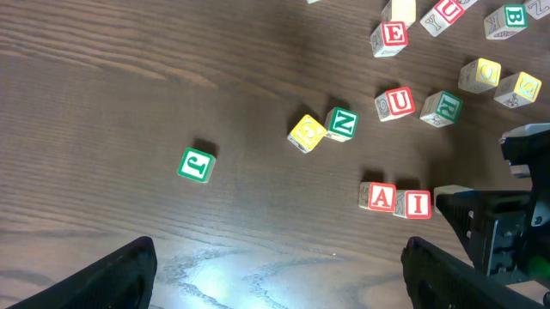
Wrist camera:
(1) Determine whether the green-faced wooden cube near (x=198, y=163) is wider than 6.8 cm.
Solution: no
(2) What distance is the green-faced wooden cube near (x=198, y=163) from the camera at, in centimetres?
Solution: around 29.1 cm
